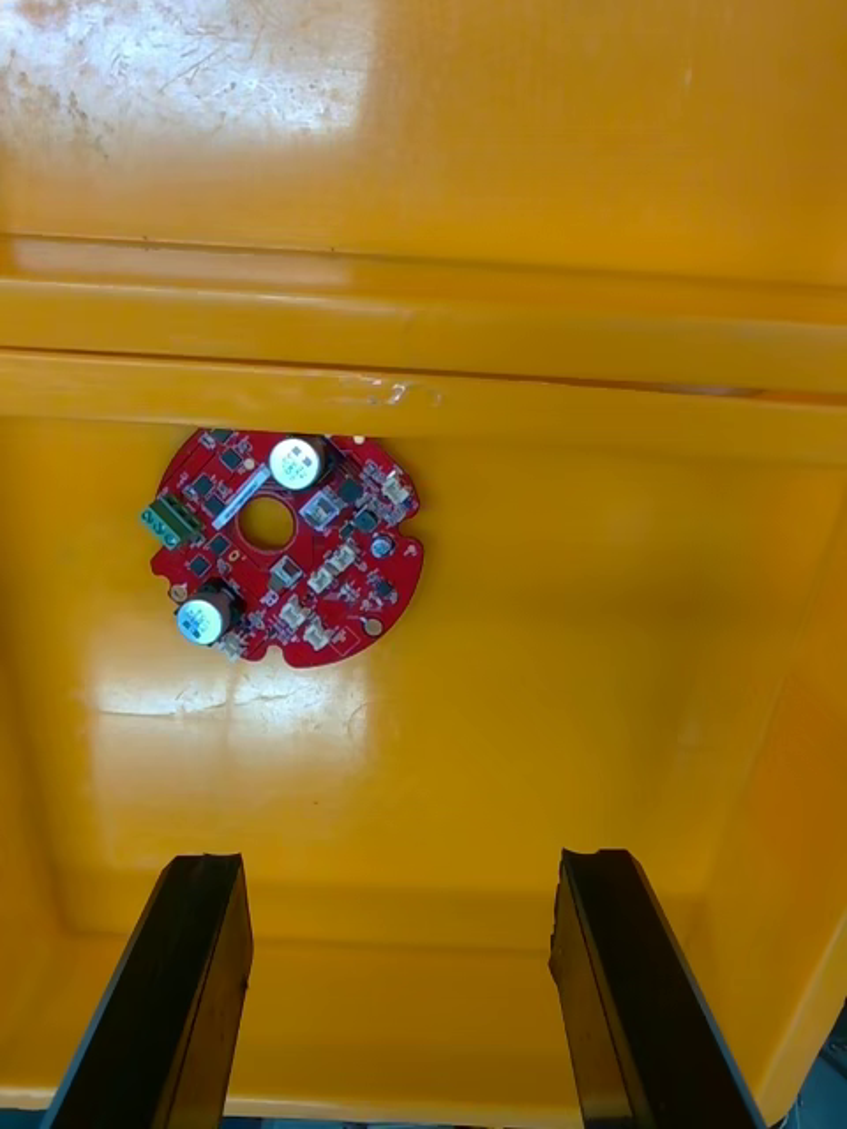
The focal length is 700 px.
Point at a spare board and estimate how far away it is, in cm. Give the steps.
Location: (283, 544)
Endpoints: (161, 542), (422, 556)
Apparent size = √((422 - 161)² + (556 - 542)²) = 261 px
Actual size ≈ 8.5 cm
Distance from the camera = focal length · actual size / apparent size = 700 · 8.5 / 261 = 22.8 cm
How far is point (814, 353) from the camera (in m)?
0.151
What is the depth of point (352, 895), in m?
0.317
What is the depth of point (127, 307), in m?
0.149
